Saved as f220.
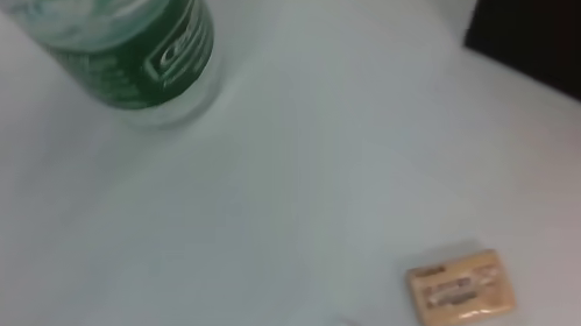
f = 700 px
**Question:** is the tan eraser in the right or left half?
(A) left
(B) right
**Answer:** B

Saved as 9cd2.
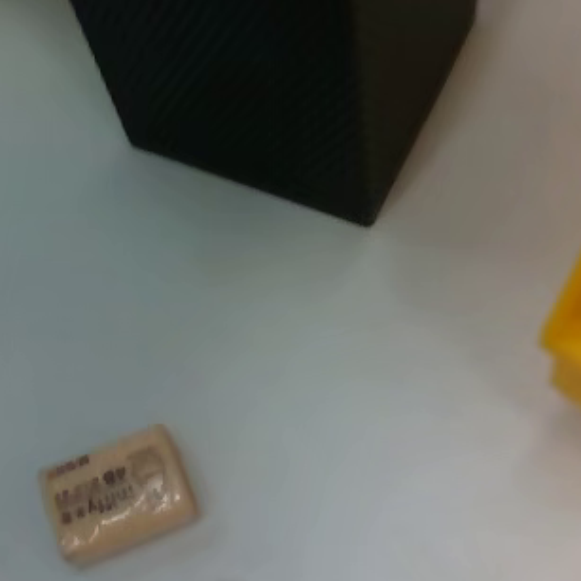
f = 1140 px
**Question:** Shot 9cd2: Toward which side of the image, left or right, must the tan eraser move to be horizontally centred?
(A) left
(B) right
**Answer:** B

